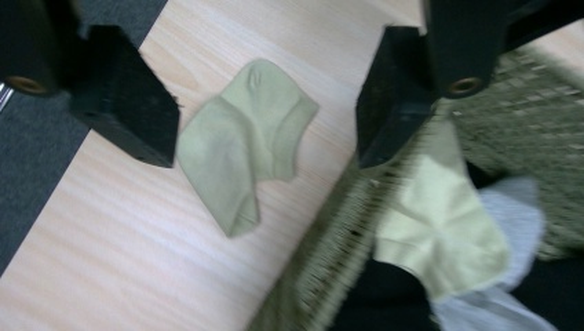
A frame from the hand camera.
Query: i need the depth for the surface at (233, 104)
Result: Approx. 24.5 cm.
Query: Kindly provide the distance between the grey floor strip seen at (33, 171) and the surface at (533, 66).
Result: Approx. 112.3 cm.
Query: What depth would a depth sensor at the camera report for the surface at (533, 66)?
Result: Approx. 14.5 cm.
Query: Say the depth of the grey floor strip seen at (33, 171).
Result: Approx. 85.8 cm.
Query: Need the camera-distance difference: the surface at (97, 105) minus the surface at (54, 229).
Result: Approx. -17.1 cm.
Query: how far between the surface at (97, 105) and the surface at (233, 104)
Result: Approx. 18.3 cm.
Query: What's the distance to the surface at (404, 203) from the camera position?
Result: Approx. 23.3 cm.
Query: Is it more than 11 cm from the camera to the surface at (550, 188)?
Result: Yes.
